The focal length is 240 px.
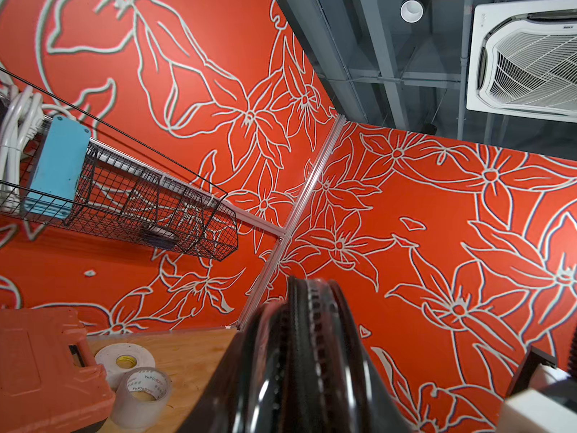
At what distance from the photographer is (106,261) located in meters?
0.603

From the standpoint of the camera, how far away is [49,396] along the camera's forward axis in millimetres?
392

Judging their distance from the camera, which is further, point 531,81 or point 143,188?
point 531,81

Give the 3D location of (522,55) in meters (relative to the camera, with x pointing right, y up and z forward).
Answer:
(1.587, 1.022, 1.526)

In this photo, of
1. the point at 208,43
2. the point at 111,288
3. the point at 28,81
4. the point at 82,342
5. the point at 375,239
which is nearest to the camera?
the point at 28,81

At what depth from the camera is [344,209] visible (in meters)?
0.946

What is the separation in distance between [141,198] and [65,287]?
0.234 metres

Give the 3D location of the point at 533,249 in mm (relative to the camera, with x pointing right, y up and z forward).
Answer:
(651, -82, 610)

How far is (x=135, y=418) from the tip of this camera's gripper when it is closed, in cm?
54.0

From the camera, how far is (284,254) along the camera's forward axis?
3.427ft

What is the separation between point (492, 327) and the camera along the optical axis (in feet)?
2.026

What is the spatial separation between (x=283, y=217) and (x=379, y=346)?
555 mm

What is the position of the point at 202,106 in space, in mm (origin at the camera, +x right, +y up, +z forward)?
(-217, 263, 623)

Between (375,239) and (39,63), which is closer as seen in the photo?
(39,63)

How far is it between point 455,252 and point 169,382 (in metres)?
0.801

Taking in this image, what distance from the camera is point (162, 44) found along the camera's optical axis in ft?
1.694

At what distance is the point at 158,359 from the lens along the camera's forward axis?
0.638 metres

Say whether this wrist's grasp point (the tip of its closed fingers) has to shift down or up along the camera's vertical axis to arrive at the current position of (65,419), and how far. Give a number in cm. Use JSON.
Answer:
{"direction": "down", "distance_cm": 22.7}

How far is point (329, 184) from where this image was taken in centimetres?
101.8

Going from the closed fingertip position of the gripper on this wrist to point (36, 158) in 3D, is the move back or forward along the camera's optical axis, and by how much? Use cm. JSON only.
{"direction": "forward", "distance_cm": 30.0}

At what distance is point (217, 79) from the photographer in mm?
626

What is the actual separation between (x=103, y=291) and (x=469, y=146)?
3.672 ft

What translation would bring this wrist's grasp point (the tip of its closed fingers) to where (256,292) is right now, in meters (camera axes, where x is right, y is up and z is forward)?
(-0.136, -0.248, 0.942)

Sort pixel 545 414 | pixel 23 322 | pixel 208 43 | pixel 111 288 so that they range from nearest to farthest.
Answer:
pixel 545 414
pixel 23 322
pixel 208 43
pixel 111 288

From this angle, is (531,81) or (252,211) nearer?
(252,211)

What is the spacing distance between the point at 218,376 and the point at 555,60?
2.419m

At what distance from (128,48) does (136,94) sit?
7.7cm
